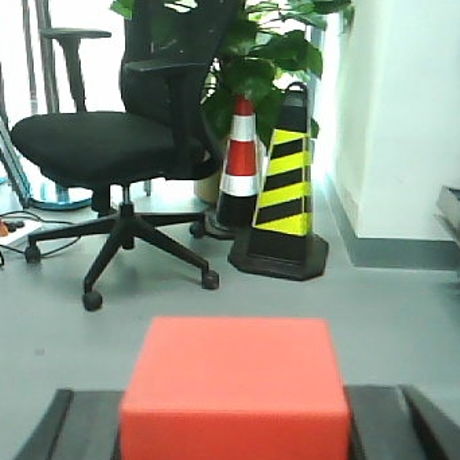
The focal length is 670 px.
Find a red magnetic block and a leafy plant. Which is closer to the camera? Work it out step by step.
Red magnetic block: pixel (234, 413), depth: about 8.7 cm
Leafy plant: pixel (268, 50), depth: about 227.6 cm
Depths: 8.7 < 227.6
Answer: red magnetic block
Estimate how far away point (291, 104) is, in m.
2.03
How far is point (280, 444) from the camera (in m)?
0.09
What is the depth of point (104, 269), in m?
2.02
